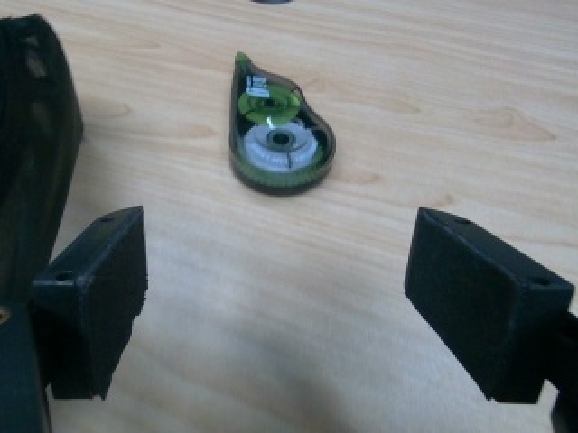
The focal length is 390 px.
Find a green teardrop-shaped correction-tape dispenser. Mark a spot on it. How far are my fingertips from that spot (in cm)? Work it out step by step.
Where the fingertips would meet: at (268, 239), depth ≈ 11.2 cm
Green teardrop-shaped correction-tape dispenser: at (282, 136), depth ≈ 18.0 cm
Ahead = object depth − fingertip depth = 18.0 − 11.2 = 6.8 cm
Right of the fingertips ≈ 1.2 cm
Down from the fingertips ≈ -4.3 cm
Straight-line distance = √(ahead² + right² + down²) = √(6.8² + 1.2² + (-4.3)²) = 8.1 cm
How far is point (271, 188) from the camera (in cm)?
18.1
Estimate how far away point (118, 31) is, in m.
0.264
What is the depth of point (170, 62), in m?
0.241
